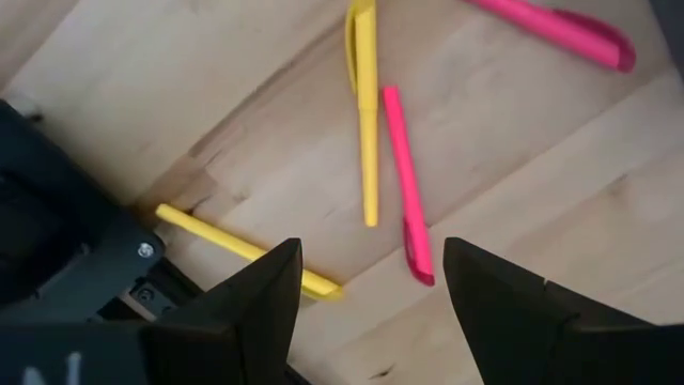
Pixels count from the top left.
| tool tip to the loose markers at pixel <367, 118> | 4 in |
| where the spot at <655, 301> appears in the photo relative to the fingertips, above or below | below |
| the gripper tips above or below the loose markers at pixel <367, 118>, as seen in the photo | below |
